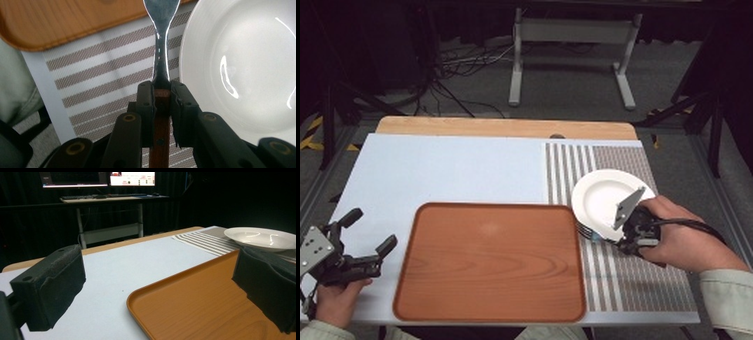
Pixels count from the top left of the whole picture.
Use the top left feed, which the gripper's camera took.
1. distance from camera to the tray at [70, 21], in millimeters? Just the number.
165
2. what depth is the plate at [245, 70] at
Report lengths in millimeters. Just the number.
182
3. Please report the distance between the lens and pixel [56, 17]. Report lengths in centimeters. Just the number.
16
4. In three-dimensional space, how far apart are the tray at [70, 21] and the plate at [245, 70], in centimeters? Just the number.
21
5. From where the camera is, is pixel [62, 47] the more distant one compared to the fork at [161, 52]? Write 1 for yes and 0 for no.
1
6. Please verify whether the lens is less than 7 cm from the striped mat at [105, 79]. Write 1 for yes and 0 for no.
0
